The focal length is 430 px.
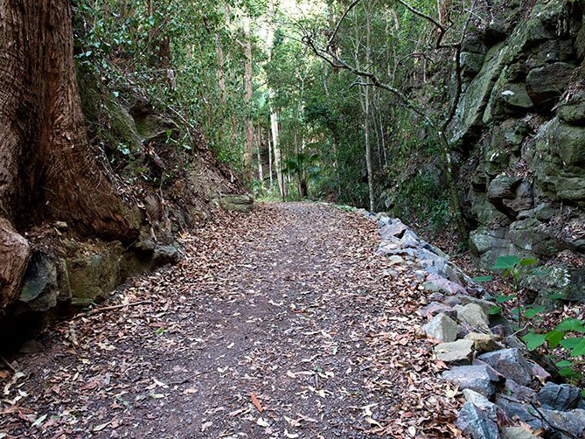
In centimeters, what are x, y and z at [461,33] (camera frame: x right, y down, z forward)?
(453, -499, 1125)

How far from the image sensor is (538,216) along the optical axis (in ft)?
25.6

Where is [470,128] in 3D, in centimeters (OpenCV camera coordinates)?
(425, -219, 1010)

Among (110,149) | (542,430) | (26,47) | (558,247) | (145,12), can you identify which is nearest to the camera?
(542,430)

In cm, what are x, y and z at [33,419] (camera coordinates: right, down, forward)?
(-170, 131, 292)

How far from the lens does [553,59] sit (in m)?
7.99

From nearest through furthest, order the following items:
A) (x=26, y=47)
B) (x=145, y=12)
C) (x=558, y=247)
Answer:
(x=26, y=47), (x=558, y=247), (x=145, y=12)

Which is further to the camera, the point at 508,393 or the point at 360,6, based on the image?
the point at 360,6

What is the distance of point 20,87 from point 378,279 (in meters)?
4.34

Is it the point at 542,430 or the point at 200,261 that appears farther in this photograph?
the point at 200,261

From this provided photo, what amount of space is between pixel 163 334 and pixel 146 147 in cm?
379

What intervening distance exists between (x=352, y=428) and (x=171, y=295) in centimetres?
276

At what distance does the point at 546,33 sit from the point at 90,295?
29.6 ft

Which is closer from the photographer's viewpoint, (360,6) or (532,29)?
(532,29)

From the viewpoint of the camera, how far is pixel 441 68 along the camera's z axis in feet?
43.2

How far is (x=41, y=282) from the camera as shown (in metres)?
3.51

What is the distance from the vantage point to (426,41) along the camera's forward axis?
47.2ft

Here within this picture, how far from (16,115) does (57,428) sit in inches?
106

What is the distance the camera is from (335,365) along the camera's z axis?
3615 mm

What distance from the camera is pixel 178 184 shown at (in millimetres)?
7543

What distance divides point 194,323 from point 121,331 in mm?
696

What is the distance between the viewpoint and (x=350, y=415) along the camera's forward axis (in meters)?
3.01

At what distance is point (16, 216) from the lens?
3858 mm
